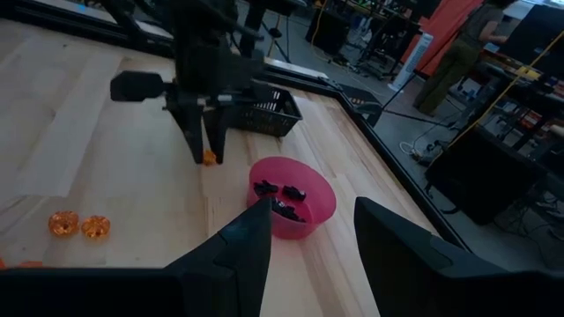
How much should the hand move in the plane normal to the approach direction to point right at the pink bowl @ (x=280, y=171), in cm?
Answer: left: 1.7, down: 10.6
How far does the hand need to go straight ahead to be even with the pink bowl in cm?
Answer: 28.6
